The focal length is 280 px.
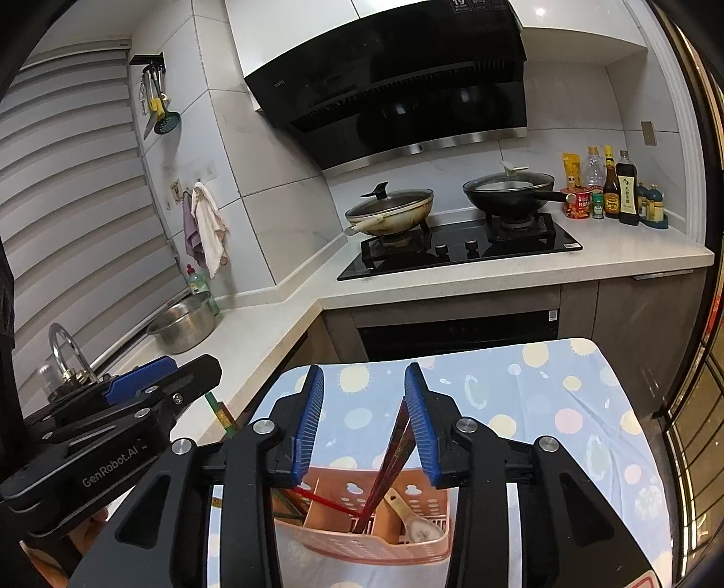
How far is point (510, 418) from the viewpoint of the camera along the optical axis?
35.0 cm

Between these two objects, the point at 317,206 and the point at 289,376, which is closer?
the point at 289,376

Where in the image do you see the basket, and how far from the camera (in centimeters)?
(362, 538), 15.8 centimeters

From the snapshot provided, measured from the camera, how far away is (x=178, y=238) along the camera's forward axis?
0.907 meters

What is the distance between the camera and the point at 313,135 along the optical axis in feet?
3.138

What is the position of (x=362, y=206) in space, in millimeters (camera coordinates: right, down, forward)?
(-5, -343, 947)

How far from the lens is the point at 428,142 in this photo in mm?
942

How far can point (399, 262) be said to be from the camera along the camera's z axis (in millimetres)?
866

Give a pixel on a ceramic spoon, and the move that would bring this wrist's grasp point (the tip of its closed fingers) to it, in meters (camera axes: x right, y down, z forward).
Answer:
[416, 520], offset (0.054, 0.190, 0.096)

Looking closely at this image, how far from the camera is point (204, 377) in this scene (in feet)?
0.416

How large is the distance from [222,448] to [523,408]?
42.0cm

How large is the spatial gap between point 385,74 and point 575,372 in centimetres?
91.2

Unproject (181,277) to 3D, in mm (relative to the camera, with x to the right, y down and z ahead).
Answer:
(-750, -107, 976)

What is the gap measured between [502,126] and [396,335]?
0.866 meters

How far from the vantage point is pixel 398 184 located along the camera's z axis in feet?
3.715

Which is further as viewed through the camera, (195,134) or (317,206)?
(317,206)

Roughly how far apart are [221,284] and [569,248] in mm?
1135

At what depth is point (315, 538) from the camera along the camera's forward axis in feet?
0.606

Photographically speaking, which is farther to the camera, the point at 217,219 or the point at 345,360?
the point at 345,360
